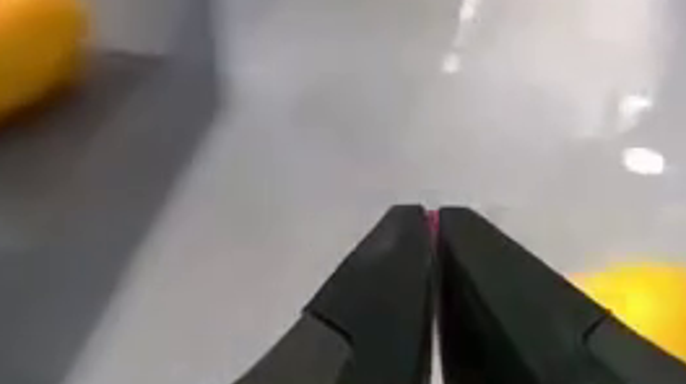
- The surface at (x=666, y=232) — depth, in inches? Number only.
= 11.2
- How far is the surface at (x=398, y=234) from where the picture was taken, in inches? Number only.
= 3.7
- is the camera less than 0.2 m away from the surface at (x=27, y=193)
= No
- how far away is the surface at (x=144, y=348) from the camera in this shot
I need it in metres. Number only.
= 0.271
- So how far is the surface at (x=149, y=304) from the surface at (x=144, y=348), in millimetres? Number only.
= 17
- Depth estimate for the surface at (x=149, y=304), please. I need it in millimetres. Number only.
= 282
